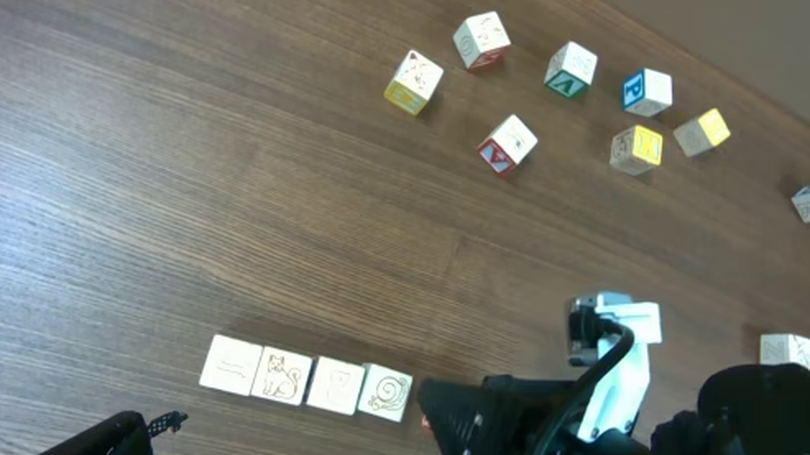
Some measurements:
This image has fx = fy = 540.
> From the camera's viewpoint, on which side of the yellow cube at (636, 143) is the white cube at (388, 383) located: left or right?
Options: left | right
left
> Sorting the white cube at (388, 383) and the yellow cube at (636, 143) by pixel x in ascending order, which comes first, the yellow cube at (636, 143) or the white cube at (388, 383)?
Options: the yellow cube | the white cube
the white cube
